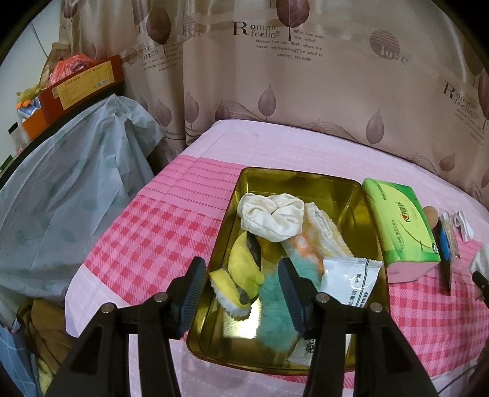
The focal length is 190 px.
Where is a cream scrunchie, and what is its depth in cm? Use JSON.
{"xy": [270, 217], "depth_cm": 18.1}
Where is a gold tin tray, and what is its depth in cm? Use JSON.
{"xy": [306, 176], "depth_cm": 25.0}
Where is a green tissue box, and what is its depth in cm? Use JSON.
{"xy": [400, 226], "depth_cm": 15.4}
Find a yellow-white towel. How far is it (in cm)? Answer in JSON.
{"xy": [324, 232], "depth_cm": 18.1}
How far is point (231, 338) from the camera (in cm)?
15.3
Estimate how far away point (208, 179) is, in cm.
32.3
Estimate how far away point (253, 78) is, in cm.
39.9
